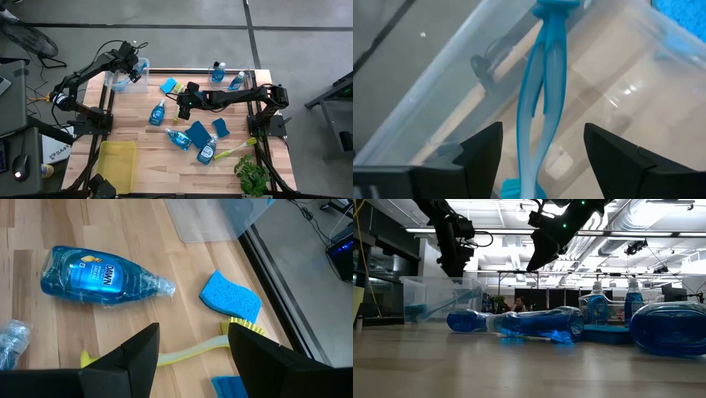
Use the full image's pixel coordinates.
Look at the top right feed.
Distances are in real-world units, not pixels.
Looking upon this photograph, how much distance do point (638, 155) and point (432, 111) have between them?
0.998 feet

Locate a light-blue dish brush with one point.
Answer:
[543,105]

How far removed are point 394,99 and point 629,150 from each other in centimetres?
172.0

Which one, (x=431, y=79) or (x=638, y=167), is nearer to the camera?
(x=638, y=167)

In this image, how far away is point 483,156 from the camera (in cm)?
7.1

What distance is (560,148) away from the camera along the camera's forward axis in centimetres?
24.4

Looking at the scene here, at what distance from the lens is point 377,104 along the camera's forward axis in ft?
4.632

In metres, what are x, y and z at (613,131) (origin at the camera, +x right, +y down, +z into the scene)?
(0.108, 0.039, 0.231)

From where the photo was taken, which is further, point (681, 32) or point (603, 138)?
point (681, 32)

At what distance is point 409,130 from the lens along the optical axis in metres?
0.304

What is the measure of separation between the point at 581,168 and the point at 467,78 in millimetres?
214

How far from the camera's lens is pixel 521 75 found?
0.260 metres

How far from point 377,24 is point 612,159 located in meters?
2.014

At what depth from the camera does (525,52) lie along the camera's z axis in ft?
0.857

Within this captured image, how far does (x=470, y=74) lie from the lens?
0.282 metres

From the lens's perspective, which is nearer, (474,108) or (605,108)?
(605,108)

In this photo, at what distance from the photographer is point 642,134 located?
0.224 metres

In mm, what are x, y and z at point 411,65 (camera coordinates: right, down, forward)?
(-926, -279, 1371)
